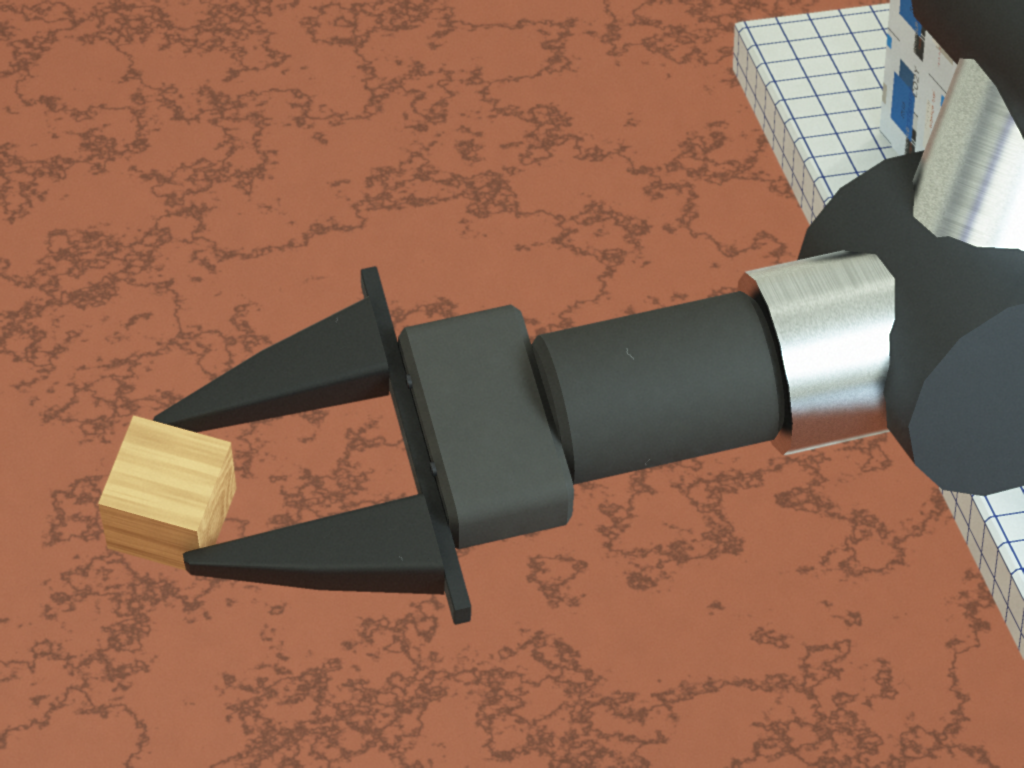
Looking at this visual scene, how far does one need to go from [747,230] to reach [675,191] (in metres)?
0.09

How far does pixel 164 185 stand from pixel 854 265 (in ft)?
6.18

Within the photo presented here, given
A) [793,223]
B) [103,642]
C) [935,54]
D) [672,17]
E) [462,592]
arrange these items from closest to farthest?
[462,592] < [935,54] < [103,642] < [793,223] < [672,17]

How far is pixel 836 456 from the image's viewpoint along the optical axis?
264.3 cm

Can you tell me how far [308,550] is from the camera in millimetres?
1074

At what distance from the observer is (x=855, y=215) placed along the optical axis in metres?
1.12

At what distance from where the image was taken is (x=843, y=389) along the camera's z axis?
1.09m

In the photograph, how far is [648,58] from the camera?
3.09 metres

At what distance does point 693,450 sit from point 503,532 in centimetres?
7.0

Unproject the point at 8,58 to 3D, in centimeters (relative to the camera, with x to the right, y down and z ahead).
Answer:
(-47.6, -30.8, 309.7)

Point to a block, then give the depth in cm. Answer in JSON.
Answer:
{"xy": [166, 492], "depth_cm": 107.3}

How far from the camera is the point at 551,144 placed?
9.789 feet

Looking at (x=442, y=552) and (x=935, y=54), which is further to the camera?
(x=935, y=54)

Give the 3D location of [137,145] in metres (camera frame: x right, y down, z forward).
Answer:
(-0.341, -0.217, 2.985)

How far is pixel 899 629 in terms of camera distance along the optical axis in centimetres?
248.6

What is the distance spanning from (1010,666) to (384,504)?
1.45 metres

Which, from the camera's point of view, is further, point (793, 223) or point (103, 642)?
point (793, 223)

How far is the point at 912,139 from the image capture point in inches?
57.96
